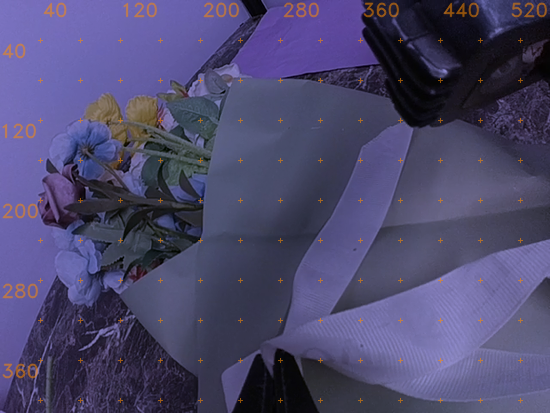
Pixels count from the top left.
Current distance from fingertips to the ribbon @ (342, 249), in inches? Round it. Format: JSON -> {"result_in": 3}
